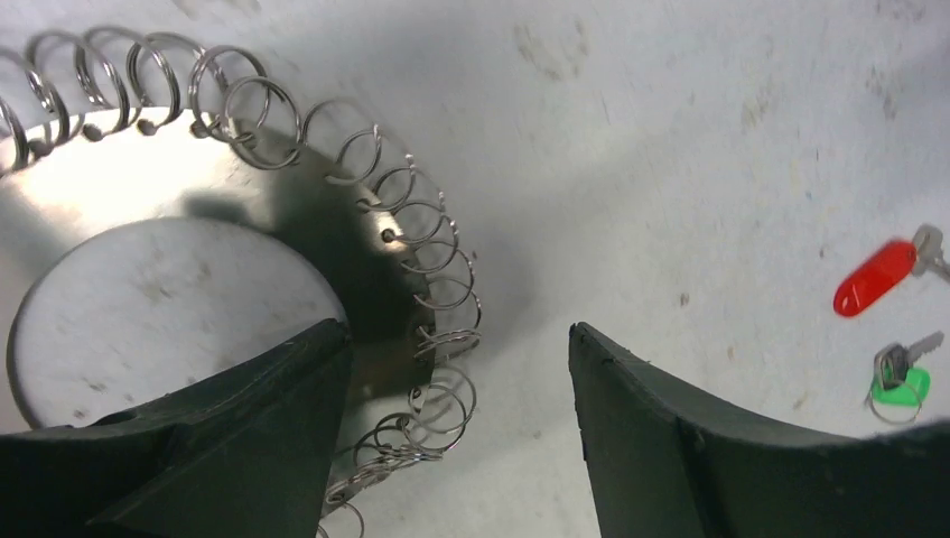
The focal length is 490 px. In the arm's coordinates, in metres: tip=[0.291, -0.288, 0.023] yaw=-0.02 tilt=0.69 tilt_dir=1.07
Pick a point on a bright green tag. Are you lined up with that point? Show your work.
Bright green tag: at (899, 397)
Spot straight below the gripper: (442, 314)
Error right in the image: about 0.265 m
Error up in the image: about -0.084 m
Image right, in the arm's axes = (cos(yaw), sin(yaw)) = (cos(-0.02), sin(-0.02)) = (1.000, -0.020)
Image up, in the arm's axes = (-sin(yaw), cos(yaw)) = (0.020, 1.000)
Move = error right * image right + error up * image up = 0.265 * (1.000, -0.020) + (-0.084) * (0.020, 1.000) = (0.263, -0.089) m
New position = tip + move = (0.291, -0.288) + (0.263, -0.089) = (0.554, -0.377) m
Distance to move = sqrt(0.263^2 + (-0.089)^2) = 0.278 m
Lined up (within 0.02 m)? 0.278 >= 0.02, so no
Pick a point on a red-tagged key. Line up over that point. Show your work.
Red-tagged key: at (882, 271)
Spot straight below the gripper: (442, 314)
Error right in the image: about 0.218 m
Error up in the image: about -0.006 m (measured parallel to the ground, though from here the point appears above the landing spot)
Image right, in the arm's axes = (cos(yaw), sin(yaw)) = (cos(-0.02), sin(-0.02)) = (1.000, -0.020)
Image up, in the arm's axes = (-sin(yaw), cos(yaw)) = (0.020, 1.000)
Move = error right * image right + error up * image up = 0.218 * (1.000, -0.020) + (-0.006) * (0.020, 1.000) = (0.218, -0.010) m
New position = tip + move = (0.291, -0.288) + (0.218, -0.010) = (0.509, -0.298) m
Distance to move = sqrt(0.218^2 + (-0.010)^2) = 0.218 m
Already lined up (within 0.02 m)? 0.218 >= 0.02, so no
